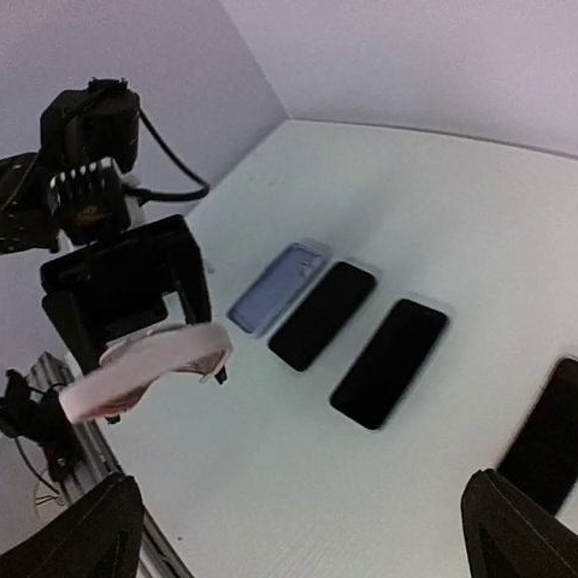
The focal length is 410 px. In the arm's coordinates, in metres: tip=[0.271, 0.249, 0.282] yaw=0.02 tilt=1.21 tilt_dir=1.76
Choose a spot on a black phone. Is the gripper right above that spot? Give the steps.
Black phone: at (550, 450)
Going straight down, the gripper lands at: (448, 548)
Offset right in the image ≈ 0.104 m
Offset up in the image ≈ 0.063 m
Image right, in the arm's axes = (cos(yaw), sin(yaw)) = (cos(0.02), sin(0.02)) = (1.000, 0.020)
Image up, in the arm's axes = (-sin(yaw), cos(yaw)) = (-0.020, 1.000)
Move = offset right × image right + offset up × image up = 0.104 × (1.000, 0.020) + 0.063 × (-0.020, 1.000) = (0.103, 0.065) m
New position = tip + move = (0.271, 0.249) + (0.103, 0.065) = (0.374, 0.314) m
Length of the move = √(0.103² + 0.065²) = 0.122 m
Lined up (within 0.02 m)? 0.122 ≥ 0.02, so no
